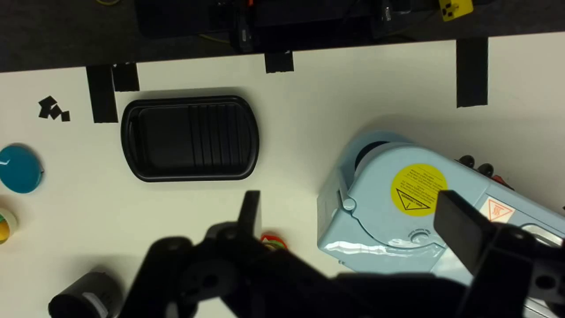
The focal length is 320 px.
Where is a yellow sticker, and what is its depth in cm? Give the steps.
Position in the image: (418, 182)
Edge pixels: (404, 213), (430, 165)
Size in the image = √((430 - 404)² + (213 - 165)²) = 55 px
Physical size ≈ 6.5 cm
Distance from the camera = focal length · physical size / size in the image = 320 · 6.5 / 55 = 37.8 cm
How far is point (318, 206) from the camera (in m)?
0.580
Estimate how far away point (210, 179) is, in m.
0.621
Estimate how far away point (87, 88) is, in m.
0.622
